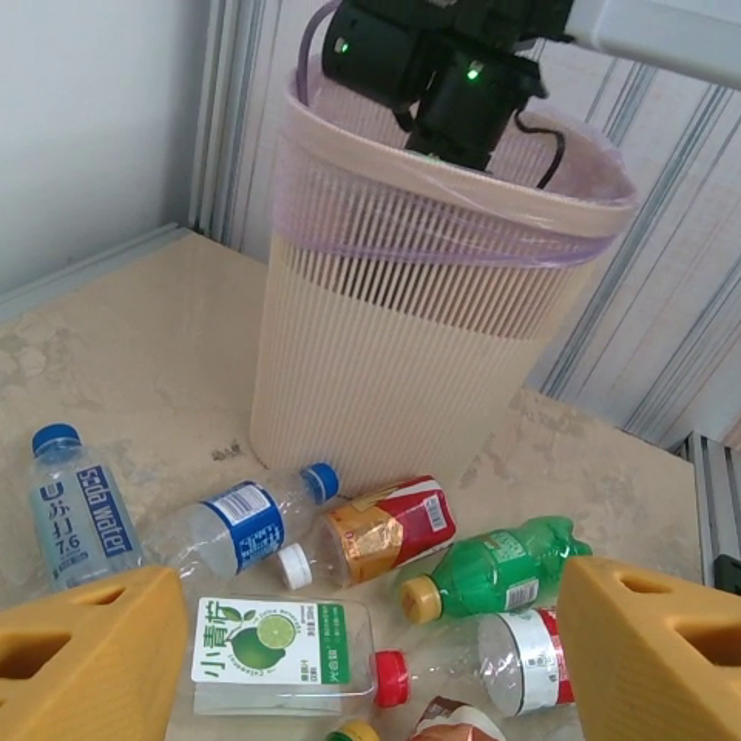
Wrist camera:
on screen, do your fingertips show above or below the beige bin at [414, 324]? Below
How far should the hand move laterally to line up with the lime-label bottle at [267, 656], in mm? Left: 57 mm
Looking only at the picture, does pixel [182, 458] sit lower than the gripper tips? No
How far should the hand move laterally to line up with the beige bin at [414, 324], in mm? Right: 32 mm
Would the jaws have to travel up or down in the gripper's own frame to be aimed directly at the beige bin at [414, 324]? Down
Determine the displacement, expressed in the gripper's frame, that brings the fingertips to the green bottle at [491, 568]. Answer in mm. Right: 90 mm, down: 245 mm, forward: 253 mm
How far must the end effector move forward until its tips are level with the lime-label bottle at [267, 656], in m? ~0.173 m
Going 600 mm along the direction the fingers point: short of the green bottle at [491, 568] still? No
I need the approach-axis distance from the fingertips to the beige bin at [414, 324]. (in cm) ~29.8 cm
